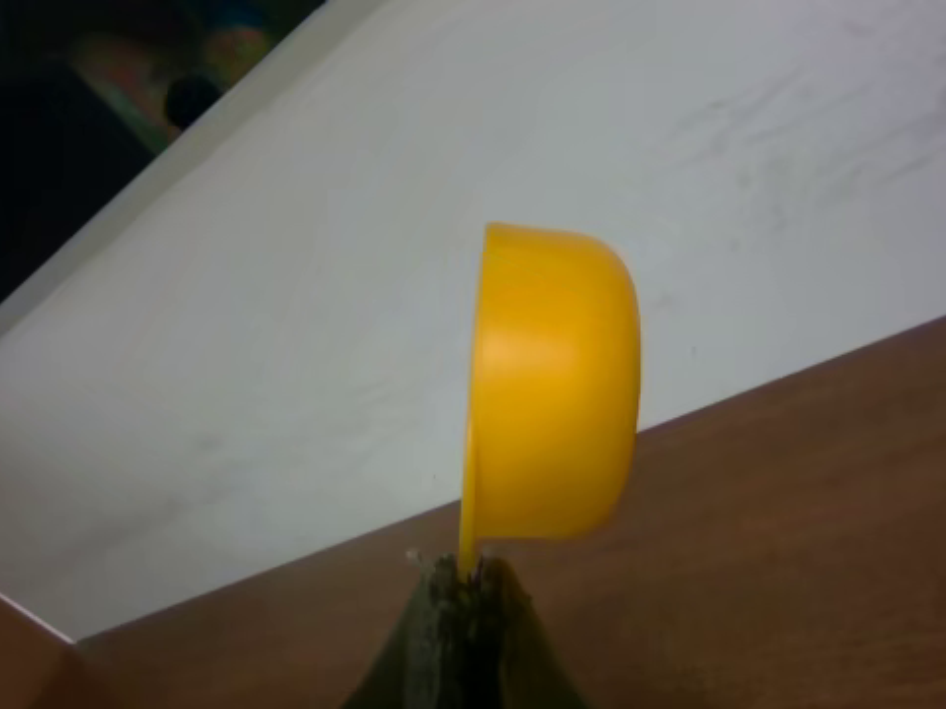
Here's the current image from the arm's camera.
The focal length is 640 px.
Operator: Can u tell how long the yellow scoop is
Report lengths in cm.
Robot: 5.1 cm.
Operator: Tell me the distance from the camera to the yellow scoop. Report lengths in cm.
Robot: 9.3 cm.
